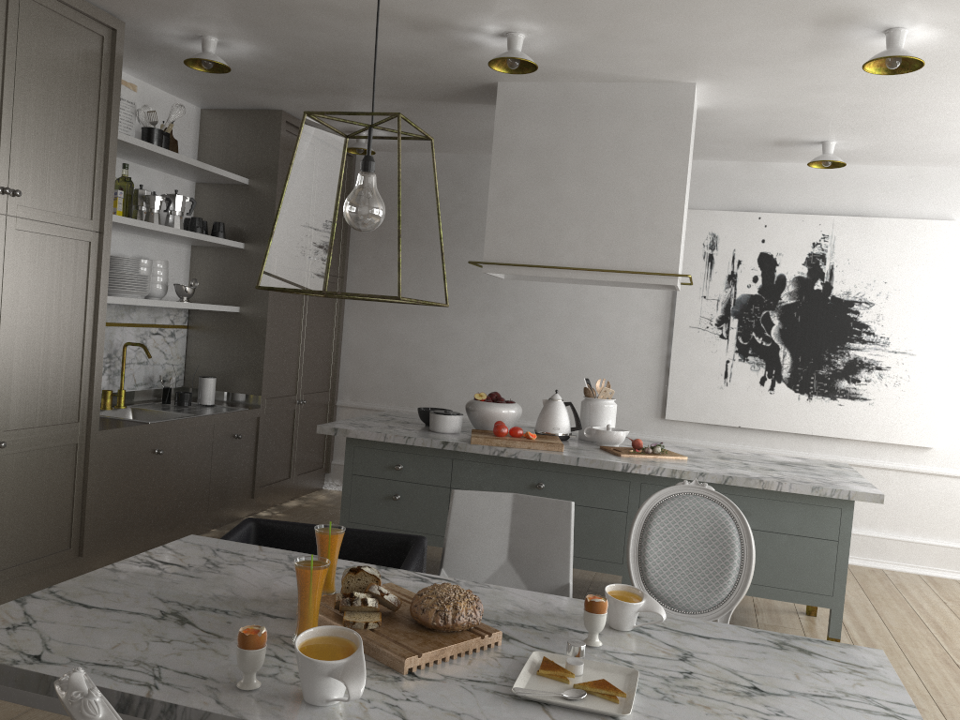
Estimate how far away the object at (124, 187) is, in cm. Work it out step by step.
Edge pixels: (125, 162), (124, 216)
Real span ≈ 26.5 cm
Span in the image = √((125 - 124)² + (216 - 162)²) = 54 px
Focal length ≈ 830 px
Distance from the camera = focal length · real span / span in the image = 830 · 26.5 / 54 = 407.3 cm
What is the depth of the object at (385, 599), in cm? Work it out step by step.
Edge pixels: (369, 585), (399, 608)
Real span ≈ 7.9 cm
Span in the image = √((399 - 369)² + (608 - 585)²) = 38 px
Distance from the camera = focal length · real span / span in the image = 830 · 7.9 / 38 = 172.6 cm
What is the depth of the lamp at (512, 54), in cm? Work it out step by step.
Edge pixels: (488, 65), (537, 65)
Real span ≈ 19.2 cm
Span in the image = 537 - 488 = 49 px
Distance from the camera = focal length · real span / span in the image = 830 · 19.2 / 49 = 325.2 cm
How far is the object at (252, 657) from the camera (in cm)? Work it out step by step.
Edge pixels: (252, 625), (250, 690)
Real span ≈ 11.1 cm
Span in the image = √((252 - 250)² + (690 - 625)²) = 65 px
Distance from the camera = focal length · real span / span in the image = 830 · 11.1 / 65 = 141.7 cm
